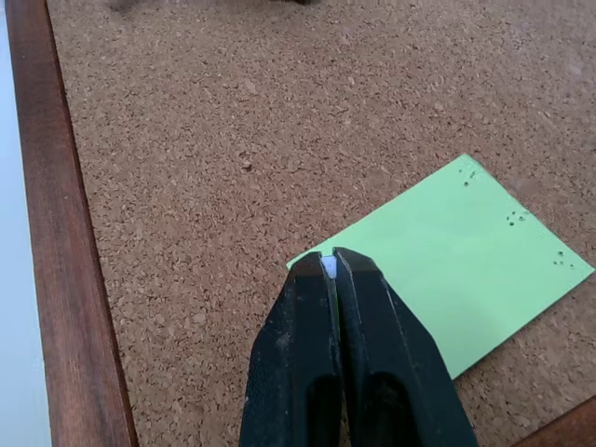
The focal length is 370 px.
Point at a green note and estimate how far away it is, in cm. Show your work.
Position in the image: (468, 258)
Opposite edges: (390, 202), (523, 324)
Size in pixels = sqrt((523 - 390)^2 + (324 - 202)^2) = 180 px
Physical size ≈ 5.1 cm
Distance from the camera = focal length * physical size / size in pixels = 370 * 5.1 / 180 = 10.5 cm
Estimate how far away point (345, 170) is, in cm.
12.8
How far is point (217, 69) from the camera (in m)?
0.153
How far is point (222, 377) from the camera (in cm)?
9.6
